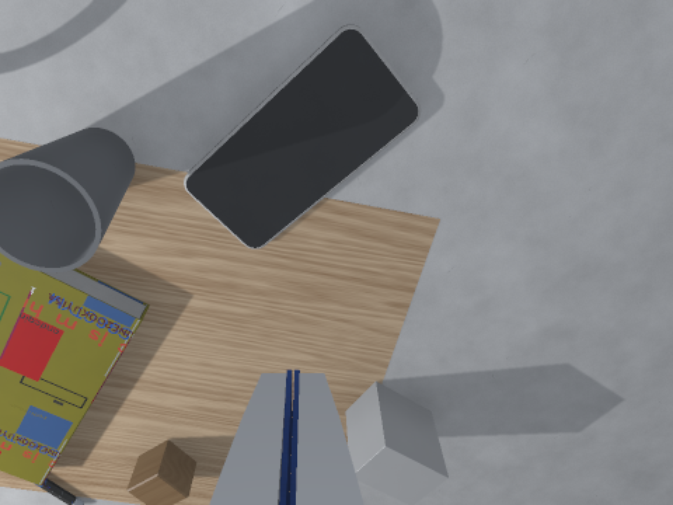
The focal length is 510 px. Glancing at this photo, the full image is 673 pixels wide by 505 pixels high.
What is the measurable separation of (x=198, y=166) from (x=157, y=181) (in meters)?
0.036

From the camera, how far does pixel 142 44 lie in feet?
1.009

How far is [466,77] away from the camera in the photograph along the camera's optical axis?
1.071 feet

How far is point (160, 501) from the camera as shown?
461 mm

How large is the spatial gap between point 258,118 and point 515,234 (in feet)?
0.670

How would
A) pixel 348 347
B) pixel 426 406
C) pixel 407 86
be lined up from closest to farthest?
1. pixel 407 86
2. pixel 348 347
3. pixel 426 406

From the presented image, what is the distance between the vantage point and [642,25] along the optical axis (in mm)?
316

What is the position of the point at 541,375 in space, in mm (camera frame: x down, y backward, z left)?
(106, -453, -178)

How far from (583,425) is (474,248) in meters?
0.227

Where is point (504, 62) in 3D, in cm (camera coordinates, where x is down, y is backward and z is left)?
(-11.8, -32.3, -10.4)

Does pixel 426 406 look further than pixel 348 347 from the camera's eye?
Yes

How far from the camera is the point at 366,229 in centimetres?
37.6

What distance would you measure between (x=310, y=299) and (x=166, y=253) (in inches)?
4.62

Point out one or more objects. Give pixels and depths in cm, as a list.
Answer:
- pencil [60,493]: 50.3 cm
- cup [52,206]: 31.3 cm
- cube [163,476]: 44.8 cm
- phone [304,139]: 33.3 cm

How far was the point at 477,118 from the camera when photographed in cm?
34.0

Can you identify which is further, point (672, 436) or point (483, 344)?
point (672, 436)

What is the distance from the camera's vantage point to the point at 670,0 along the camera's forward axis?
0.310 meters

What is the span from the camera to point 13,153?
337 mm
